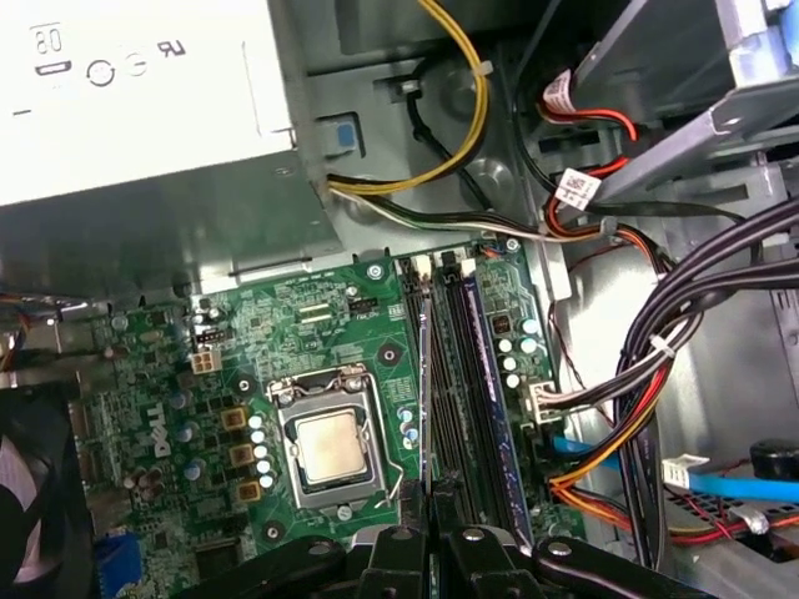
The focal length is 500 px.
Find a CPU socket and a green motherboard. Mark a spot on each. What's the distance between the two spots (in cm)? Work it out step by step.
CPU socket: pixel (328, 408), depth ≈ 24.6 cm
Green motherboard: pixel (220, 456), depth ≈ 24.8 cm
Difference in the image plane ≈ 6.0 cm
Depth difference = 24.8 − 24.6 = 0.2 cm
Straight-line distance = √(difference in the image plane² + depth difference²) = √(6.0² + 0.2²) = 6.0 cm
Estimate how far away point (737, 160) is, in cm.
23.6
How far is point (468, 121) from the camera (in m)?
0.274
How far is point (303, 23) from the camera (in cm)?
23.1
